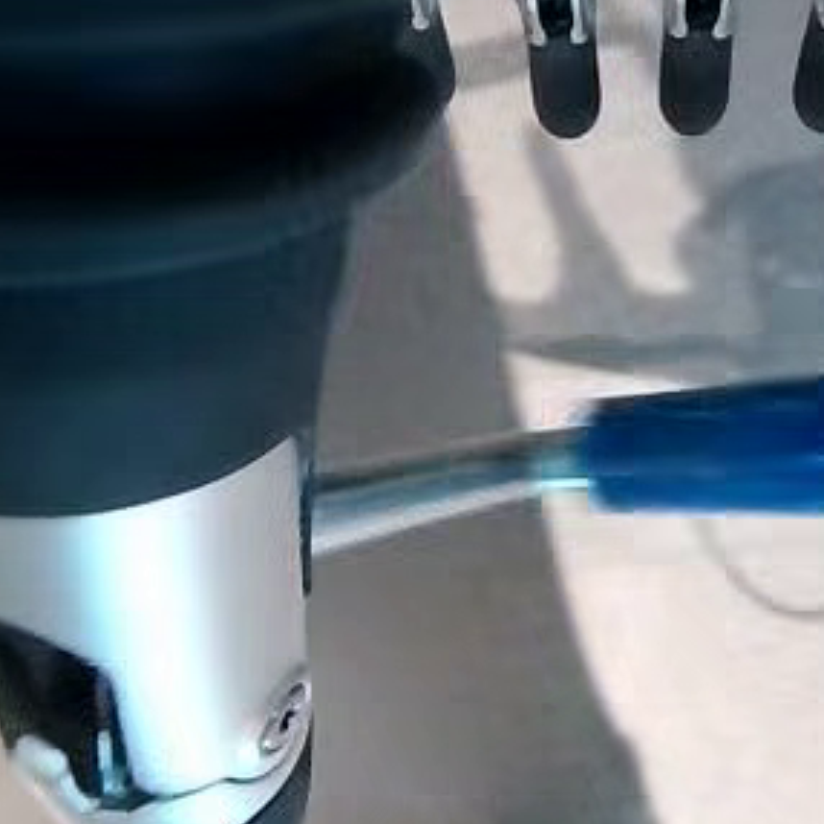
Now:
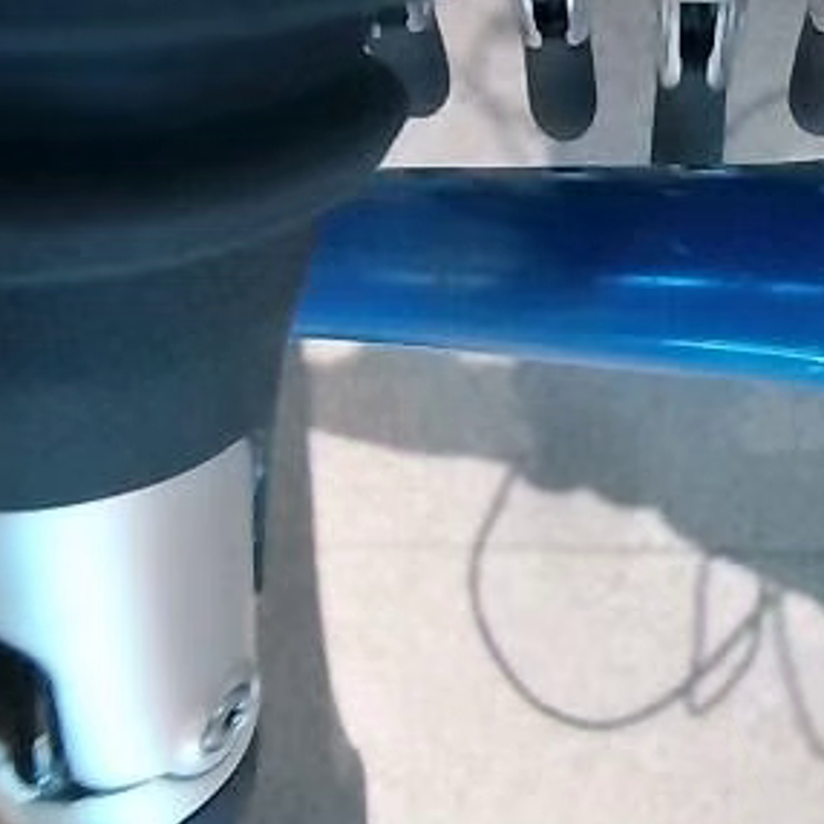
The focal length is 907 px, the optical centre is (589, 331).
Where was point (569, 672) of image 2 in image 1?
[806, 657]
